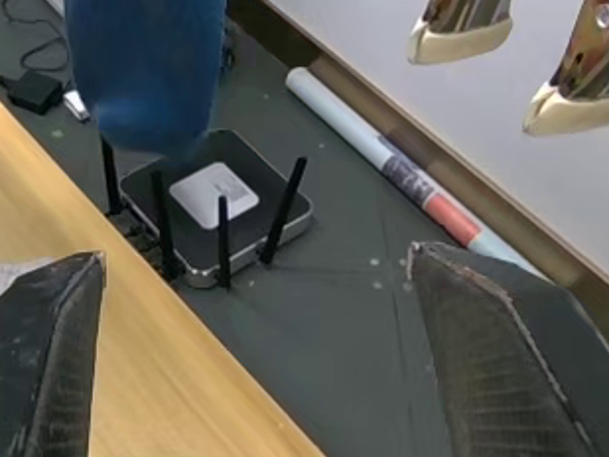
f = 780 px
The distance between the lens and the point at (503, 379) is 79 millimeters.
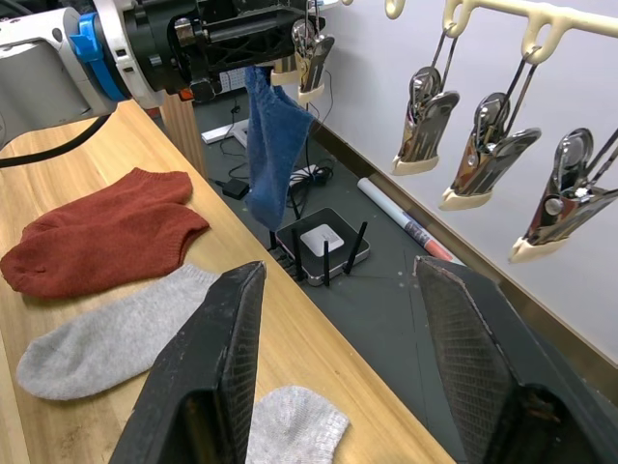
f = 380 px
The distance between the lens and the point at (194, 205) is 454 millimeters.
